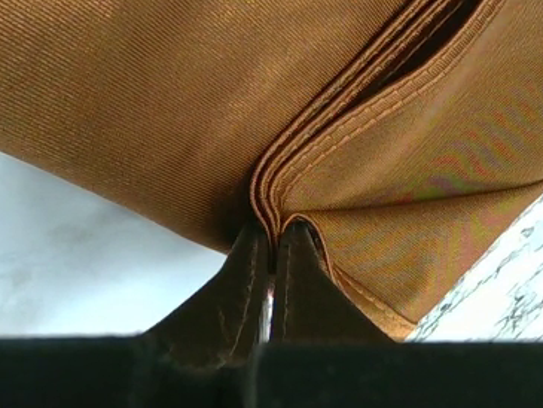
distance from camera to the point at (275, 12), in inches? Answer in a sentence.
The camera sees the point at (275, 12) at a depth of 4.7 in.

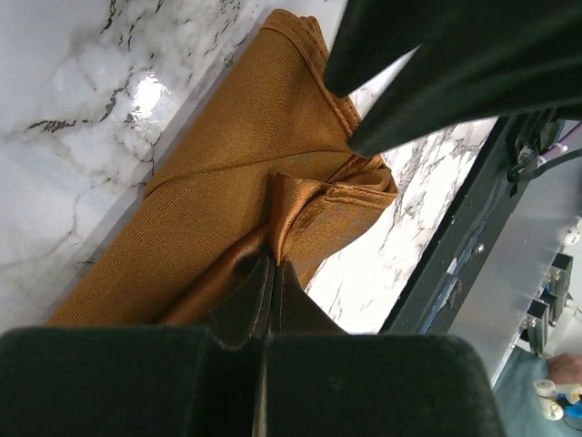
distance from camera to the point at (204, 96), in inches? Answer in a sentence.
The camera sees the point at (204, 96) at a depth of 4.7 in.

